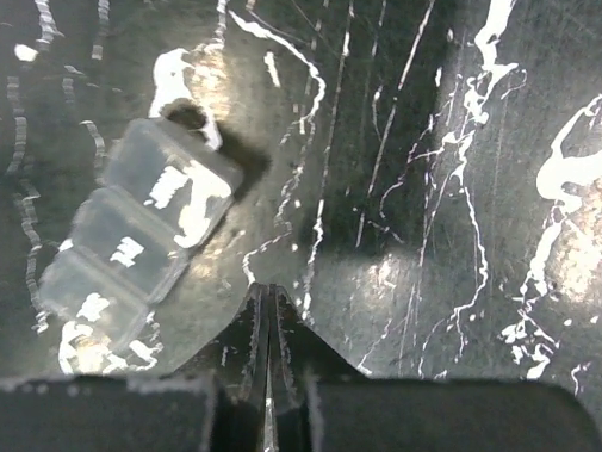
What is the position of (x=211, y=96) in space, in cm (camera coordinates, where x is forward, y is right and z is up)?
(15.7, -3.0, 4.4)

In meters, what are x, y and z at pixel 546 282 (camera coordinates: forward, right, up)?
(0.163, 0.084, -0.019)

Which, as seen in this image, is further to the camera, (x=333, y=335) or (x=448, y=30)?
(x=333, y=335)

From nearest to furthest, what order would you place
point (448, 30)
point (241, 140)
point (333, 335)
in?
point (448, 30)
point (241, 140)
point (333, 335)

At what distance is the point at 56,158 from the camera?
0.17 m

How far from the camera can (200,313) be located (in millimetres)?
188

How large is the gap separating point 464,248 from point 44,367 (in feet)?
0.63

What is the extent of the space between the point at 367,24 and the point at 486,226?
0.08 m

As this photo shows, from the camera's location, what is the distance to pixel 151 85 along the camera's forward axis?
0.16 meters

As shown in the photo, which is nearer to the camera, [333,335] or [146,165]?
[146,165]

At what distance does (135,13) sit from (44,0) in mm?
34

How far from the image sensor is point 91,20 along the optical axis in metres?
0.15

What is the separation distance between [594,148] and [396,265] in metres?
0.07

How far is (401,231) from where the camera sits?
0.540ft

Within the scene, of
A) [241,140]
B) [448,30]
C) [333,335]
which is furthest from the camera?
[333,335]

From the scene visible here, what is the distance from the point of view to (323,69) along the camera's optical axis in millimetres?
150

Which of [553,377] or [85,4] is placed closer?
[85,4]

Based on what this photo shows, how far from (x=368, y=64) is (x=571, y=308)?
0.11m

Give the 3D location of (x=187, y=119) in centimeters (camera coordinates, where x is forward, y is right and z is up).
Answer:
(16.1, -4.0, 3.7)

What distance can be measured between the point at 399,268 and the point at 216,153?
0.08 metres

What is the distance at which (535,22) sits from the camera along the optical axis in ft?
0.45

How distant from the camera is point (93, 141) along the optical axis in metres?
0.17

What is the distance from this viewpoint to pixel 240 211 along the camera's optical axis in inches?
6.71
